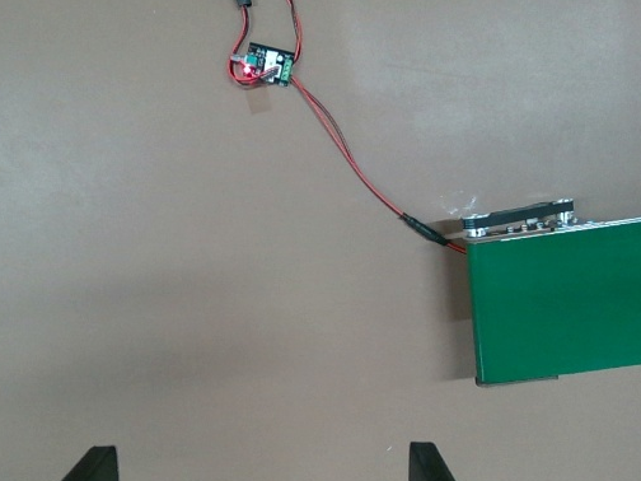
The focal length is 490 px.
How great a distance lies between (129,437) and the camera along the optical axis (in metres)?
0.586

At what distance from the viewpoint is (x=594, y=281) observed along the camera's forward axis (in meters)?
0.499

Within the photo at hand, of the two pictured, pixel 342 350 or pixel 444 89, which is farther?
pixel 342 350

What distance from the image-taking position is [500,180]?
0.554 metres

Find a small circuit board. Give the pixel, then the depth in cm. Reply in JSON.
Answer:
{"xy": [266, 66], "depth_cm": 52.3}

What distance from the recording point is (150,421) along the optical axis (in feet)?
1.914

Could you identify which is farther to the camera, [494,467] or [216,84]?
[494,467]

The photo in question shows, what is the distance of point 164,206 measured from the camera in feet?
1.807

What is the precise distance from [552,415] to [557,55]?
0.409 m

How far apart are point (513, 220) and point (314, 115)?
0.766 ft

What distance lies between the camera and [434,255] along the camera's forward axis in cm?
56.3

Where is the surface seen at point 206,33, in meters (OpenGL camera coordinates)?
(-0.121, 0.219, -0.529)

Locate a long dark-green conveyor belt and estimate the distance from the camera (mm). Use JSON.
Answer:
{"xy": [586, 295], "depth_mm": 500}

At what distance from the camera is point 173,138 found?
0.542 meters

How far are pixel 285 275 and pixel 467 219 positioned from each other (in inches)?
8.13

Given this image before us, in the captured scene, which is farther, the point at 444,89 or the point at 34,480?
the point at 34,480

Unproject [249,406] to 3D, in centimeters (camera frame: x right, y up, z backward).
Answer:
(-8.6, -20.1, -58.3)

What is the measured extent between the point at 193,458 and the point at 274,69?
1.535 ft

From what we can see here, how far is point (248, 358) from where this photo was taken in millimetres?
576
